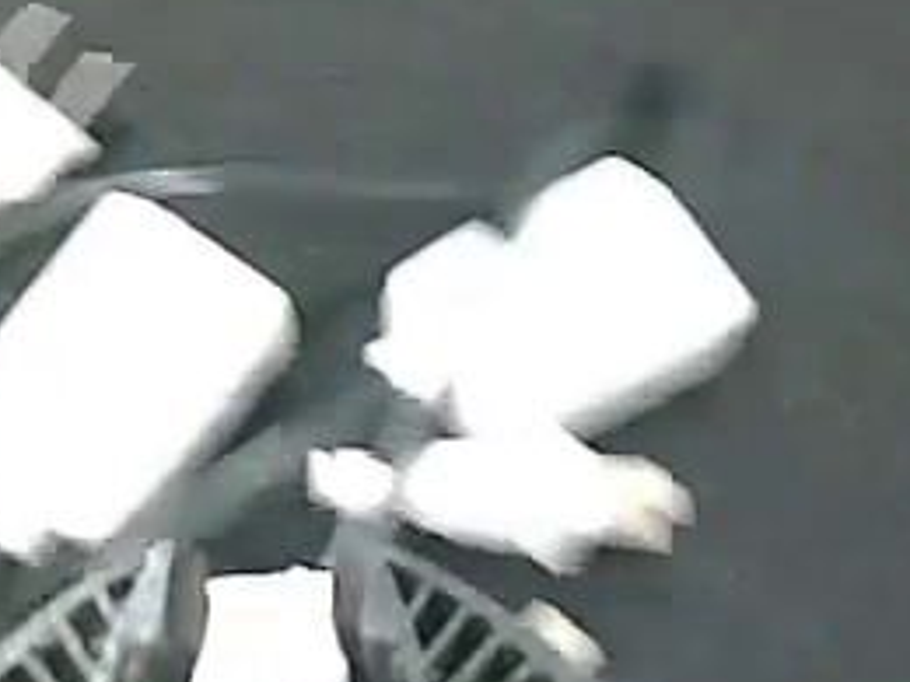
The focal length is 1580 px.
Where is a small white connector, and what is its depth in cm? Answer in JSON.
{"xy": [148, 337], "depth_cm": 23.7}
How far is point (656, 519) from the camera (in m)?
0.247
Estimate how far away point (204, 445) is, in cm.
24.6
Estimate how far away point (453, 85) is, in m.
0.283
